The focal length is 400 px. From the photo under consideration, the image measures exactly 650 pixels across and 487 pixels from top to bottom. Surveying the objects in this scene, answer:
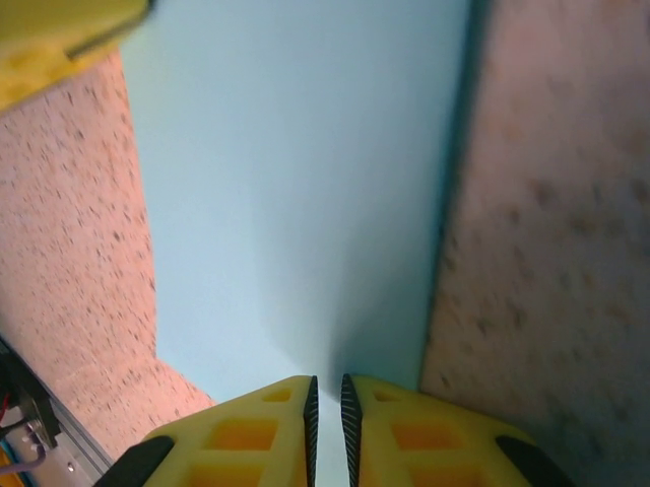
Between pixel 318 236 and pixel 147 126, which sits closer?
pixel 318 236

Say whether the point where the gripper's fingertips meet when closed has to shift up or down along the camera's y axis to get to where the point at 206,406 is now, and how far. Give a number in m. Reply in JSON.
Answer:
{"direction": "down", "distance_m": 0.024}

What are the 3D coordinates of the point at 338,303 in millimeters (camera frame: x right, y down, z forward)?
(3, 12, 86)

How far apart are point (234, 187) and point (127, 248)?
0.07m

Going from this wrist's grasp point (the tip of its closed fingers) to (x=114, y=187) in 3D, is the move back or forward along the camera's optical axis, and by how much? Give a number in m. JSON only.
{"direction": "forward", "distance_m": 0.040}

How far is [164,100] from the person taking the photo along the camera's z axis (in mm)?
100

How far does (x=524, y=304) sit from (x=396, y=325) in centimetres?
2.5

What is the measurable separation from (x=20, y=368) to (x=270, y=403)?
39.6 cm

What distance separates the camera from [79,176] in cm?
14.7

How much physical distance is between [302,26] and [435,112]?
29 mm

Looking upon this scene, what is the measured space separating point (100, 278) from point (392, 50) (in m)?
0.16

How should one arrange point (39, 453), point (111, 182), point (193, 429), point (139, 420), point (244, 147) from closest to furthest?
1. point (193, 429)
2. point (244, 147)
3. point (111, 182)
4. point (139, 420)
5. point (39, 453)

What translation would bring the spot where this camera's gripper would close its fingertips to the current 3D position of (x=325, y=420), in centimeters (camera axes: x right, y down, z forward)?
(-0.2, 1.0, 1.0)

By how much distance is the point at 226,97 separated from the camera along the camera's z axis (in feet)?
0.28

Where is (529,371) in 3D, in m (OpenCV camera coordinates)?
(0.033, 0.020, 0.064)

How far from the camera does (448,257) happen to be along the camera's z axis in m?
0.07

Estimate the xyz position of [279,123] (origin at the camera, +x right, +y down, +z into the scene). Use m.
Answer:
(-0.009, -0.025, 0.079)

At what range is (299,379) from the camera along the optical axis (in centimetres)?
8.5

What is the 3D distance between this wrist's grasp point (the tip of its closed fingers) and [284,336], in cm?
1.9

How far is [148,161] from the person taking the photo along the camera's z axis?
0.374 ft

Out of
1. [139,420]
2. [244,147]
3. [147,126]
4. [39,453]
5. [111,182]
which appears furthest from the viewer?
[39,453]

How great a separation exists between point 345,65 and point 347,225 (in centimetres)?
2.8

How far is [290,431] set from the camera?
0.07m

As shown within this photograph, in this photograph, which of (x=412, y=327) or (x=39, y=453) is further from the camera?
(x=39, y=453)

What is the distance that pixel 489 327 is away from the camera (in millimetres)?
66

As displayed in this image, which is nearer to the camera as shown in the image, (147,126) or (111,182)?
(147,126)

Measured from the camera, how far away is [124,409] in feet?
0.70
